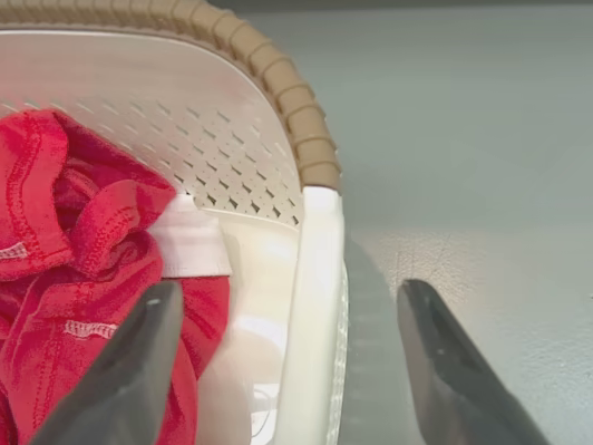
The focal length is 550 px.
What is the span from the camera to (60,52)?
0.205 m

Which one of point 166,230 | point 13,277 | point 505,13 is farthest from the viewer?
point 505,13

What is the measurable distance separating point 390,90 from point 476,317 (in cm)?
13.7

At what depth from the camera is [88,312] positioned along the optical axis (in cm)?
22.0

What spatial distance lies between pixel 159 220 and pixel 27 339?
0.076 m

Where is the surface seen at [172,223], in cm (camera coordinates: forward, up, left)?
(25.3, -0.1, 5.7)

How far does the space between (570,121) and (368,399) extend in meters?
0.178

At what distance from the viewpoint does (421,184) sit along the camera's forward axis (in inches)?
11.62

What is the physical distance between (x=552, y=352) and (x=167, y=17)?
21.7 cm

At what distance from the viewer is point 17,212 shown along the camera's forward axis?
0.205 meters

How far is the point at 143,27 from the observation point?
0.185 meters

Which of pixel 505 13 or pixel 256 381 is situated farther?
pixel 505 13

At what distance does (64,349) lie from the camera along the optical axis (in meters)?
0.220

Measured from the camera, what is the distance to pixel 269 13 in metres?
0.359

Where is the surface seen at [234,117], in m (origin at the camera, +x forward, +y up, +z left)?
(0.215, 0.040, 0.024)

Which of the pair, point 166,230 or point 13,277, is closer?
point 13,277

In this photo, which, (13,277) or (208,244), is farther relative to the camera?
(208,244)

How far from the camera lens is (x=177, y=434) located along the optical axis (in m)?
0.217

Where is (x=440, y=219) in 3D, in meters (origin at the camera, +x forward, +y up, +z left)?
(0.286, 0.002, -0.075)

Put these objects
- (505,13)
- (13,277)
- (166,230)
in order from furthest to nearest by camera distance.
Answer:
(505,13) > (166,230) > (13,277)

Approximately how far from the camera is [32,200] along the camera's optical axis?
206 millimetres

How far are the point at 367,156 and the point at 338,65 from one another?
0.205ft

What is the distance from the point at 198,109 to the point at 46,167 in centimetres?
6.4
